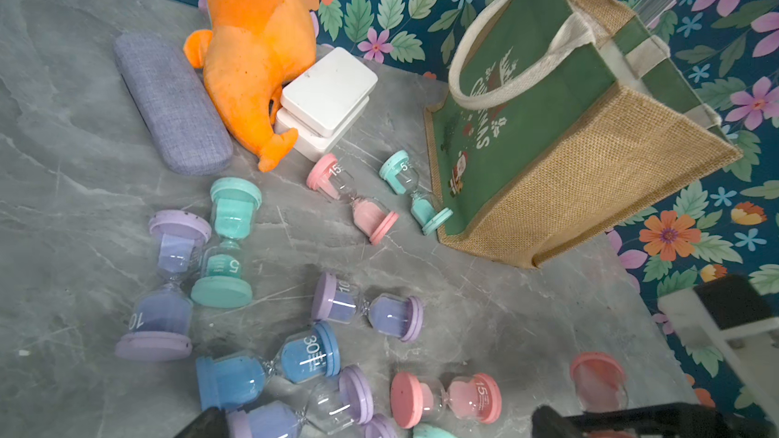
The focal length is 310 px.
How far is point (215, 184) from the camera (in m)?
0.272
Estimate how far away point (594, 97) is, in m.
0.252
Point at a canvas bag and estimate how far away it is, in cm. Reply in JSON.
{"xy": [581, 159], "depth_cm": 29.8}
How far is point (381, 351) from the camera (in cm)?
31.1
